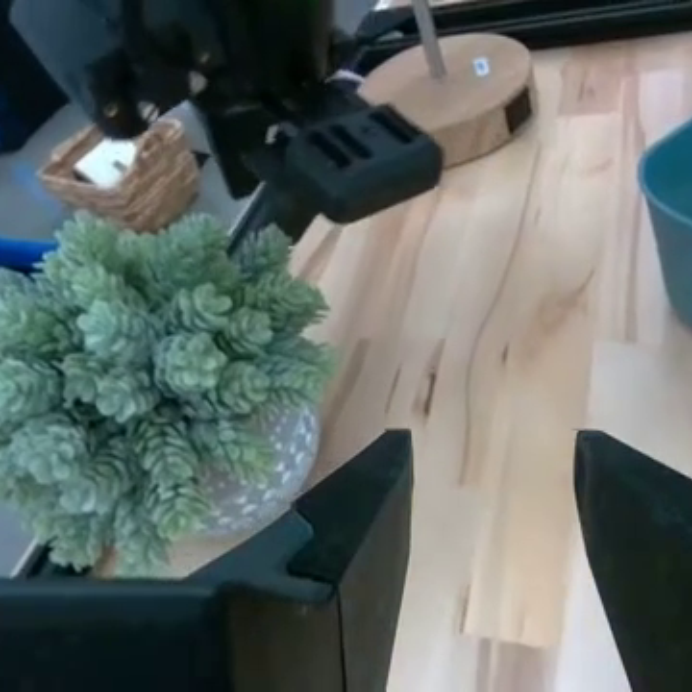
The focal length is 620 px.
Right or left: which way to slide the gripper toward the plant?
Compared with the jaws, the plant is off to the left.
I need the approach-axis distance from the fingertips to the plant.
The fingertips would draw even with the plant after a forward move of 0.091 m.
